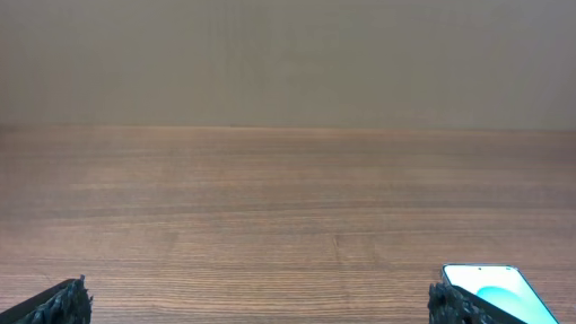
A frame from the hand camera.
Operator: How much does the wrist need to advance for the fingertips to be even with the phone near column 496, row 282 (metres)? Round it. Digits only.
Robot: 0.17
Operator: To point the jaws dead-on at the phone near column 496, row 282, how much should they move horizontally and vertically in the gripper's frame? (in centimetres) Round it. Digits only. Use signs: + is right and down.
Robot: +20, +16
